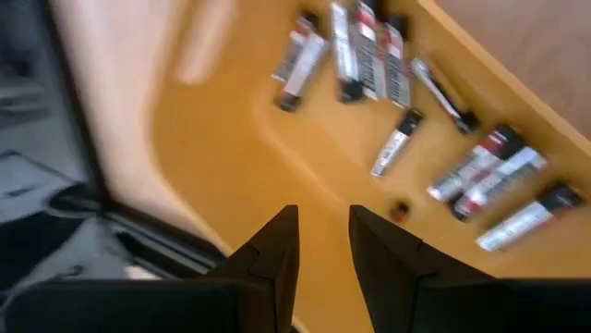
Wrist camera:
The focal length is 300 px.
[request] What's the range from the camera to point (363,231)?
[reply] Roughly 9.0 cm from the viewpoint.
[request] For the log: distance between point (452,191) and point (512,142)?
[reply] Approximately 3.8 cm.
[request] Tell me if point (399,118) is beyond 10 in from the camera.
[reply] no
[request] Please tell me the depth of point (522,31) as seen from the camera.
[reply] 12.9 cm from the camera.
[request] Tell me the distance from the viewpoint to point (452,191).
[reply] 16.1 cm from the camera.
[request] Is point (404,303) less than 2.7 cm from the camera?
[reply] no
